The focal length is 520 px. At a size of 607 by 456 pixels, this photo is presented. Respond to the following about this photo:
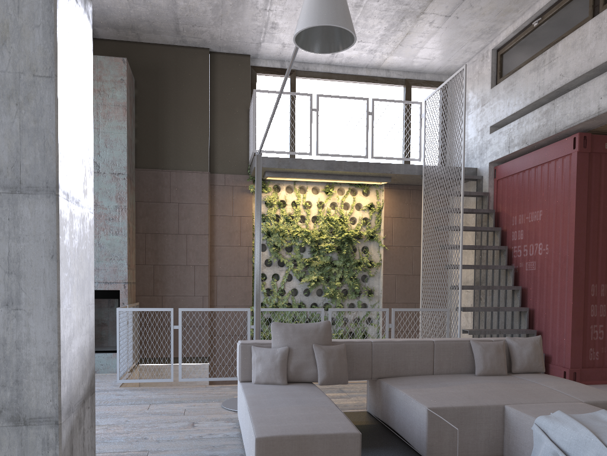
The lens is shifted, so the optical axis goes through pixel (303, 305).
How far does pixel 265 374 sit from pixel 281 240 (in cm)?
459

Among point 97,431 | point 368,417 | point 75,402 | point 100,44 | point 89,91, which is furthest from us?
point 100,44

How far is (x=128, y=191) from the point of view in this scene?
7.66 m

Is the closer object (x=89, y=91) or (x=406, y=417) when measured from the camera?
(x=89, y=91)

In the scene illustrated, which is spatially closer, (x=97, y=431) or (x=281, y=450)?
(x=281, y=450)

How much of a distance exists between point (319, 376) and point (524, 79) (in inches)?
217

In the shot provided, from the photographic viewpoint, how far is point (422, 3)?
7020 mm

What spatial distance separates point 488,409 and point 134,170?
21.7 feet

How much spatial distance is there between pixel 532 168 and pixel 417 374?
13.2 feet

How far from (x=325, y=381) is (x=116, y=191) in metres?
4.76

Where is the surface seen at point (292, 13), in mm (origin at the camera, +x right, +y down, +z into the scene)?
(-155, -4120, 7334)

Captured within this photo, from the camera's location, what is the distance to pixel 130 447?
13.8 ft

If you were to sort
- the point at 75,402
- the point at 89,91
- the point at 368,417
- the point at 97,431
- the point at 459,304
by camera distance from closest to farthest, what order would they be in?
the point at 75,402 → the point at 89,91 → the point at 97,431 → the point at 368,417 → the point at 459,304

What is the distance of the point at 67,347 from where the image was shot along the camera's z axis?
68.6 inches

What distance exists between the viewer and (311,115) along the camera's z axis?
799cm

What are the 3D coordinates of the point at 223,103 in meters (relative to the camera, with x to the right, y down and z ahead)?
(-1.33, -3.35, 8.61)

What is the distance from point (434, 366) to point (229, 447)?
82.6 inches

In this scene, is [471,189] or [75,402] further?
[471,189]

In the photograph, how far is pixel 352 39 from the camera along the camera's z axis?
11.9 feet

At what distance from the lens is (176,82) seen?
835 centimetres

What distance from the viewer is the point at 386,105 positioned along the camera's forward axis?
364 inches

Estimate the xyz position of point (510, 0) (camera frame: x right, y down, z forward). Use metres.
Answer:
(2.77, -4.07, 6.94)

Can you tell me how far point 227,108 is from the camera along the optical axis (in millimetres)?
8626
